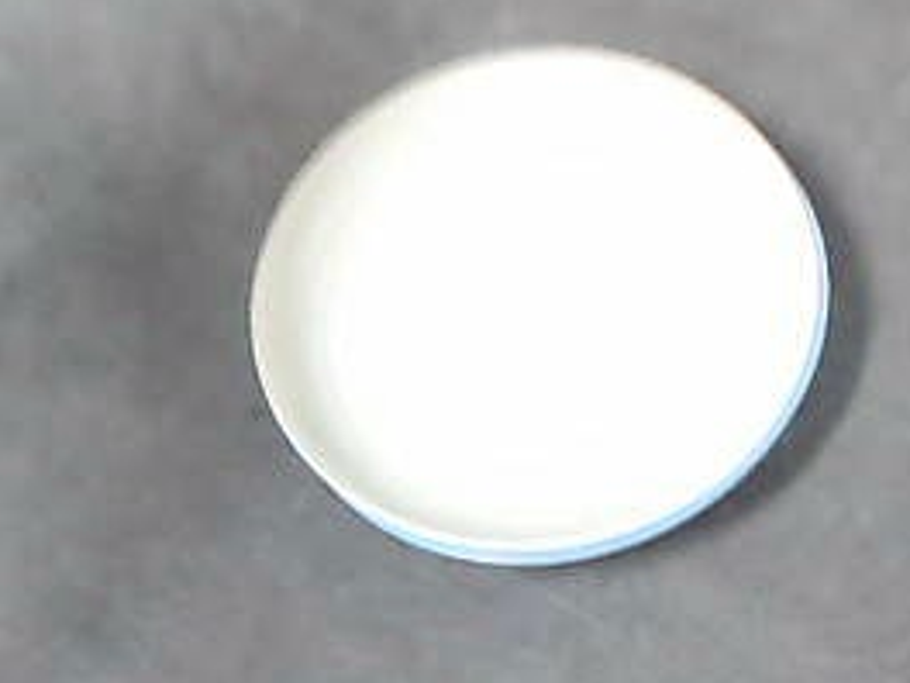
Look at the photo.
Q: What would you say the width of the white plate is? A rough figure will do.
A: 8 inches
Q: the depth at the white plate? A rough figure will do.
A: 22 inches
